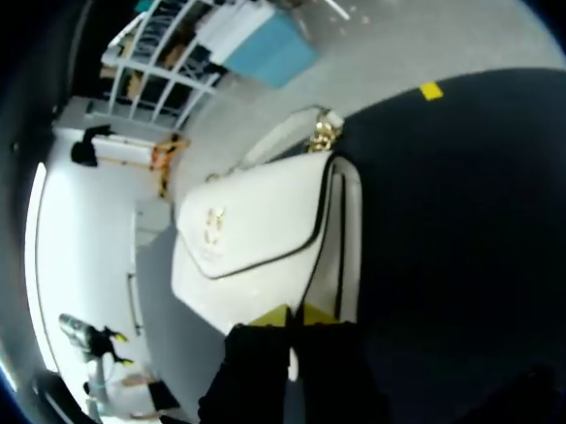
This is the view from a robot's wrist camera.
Q: Which one is closer up, point column 455, row 166 or point column 201, row 142? Reply in plain English.
A: That's point column 455, row 166.
Q: Of point column 321, row 97 and point column 448, row 126, which one is farther from the camera? Reply in plain English.
A: Point column 321, row 97 sits farther back.
Q: the depth at point column 442, row 172, in mm? A rough figure will do. Reply in plain English.
A: 100 millimetres, roughly.
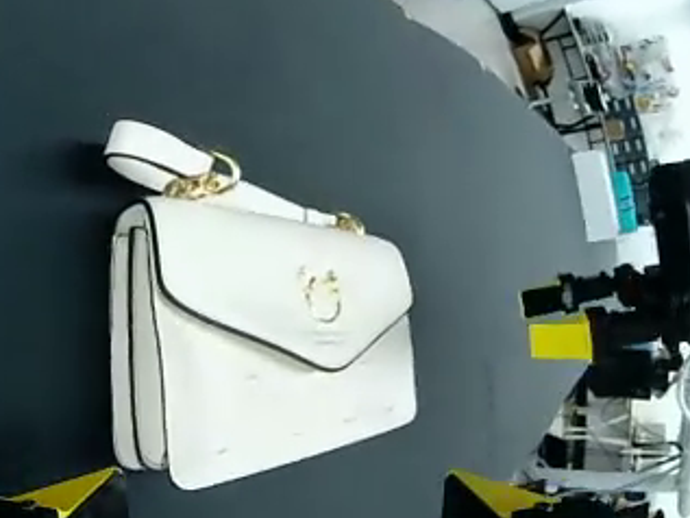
Q: Which one is closer up, point column 547, row 212 or point column 416, row 508? Reply in plain English.
A: That's point column 416, row 508.
Q: Of point column 210, row 516 and point column 360, row 29, which one is farther from the camera? Reply in plain English.
A: Point column 360, row 29 sits farther back.
Q: the depth at point column 440, row 190, in mm? A rough figure will do. Reply in plain English.
A: 530 millimetres, roughly.
